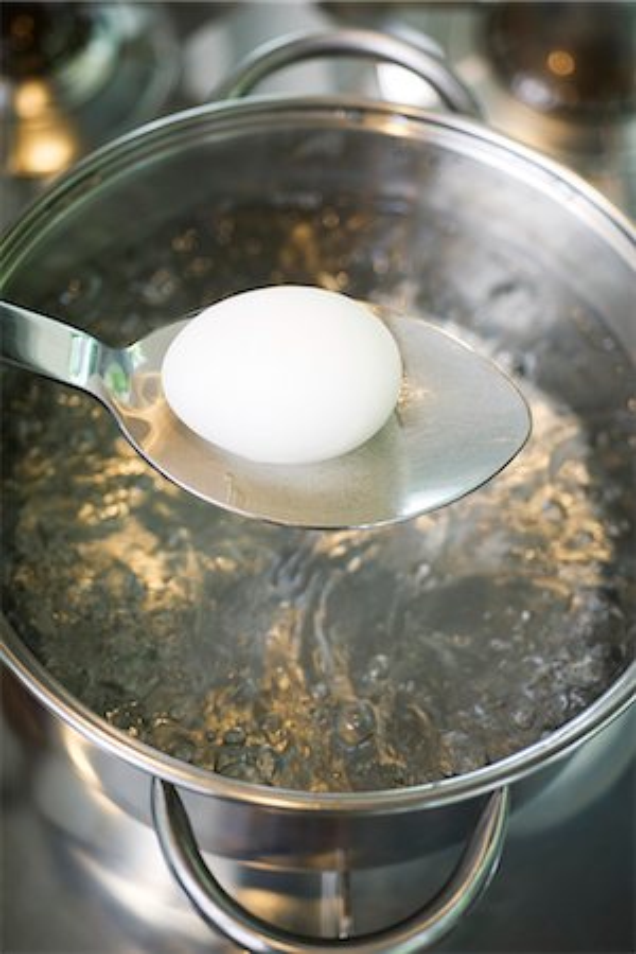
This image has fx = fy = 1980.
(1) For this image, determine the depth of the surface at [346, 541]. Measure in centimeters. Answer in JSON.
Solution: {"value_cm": 59.0}
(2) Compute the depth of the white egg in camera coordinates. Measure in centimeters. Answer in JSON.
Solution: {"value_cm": 50.7}
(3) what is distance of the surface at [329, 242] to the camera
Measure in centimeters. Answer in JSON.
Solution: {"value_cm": 64.4}
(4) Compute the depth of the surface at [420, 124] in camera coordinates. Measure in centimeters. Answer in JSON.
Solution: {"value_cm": 60.7}
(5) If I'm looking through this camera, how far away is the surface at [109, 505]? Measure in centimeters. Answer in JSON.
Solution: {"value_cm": 59.2}
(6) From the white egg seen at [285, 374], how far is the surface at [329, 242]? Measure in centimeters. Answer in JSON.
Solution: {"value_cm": 14.6}
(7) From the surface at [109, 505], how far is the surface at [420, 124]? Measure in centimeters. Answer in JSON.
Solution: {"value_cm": 15.1}
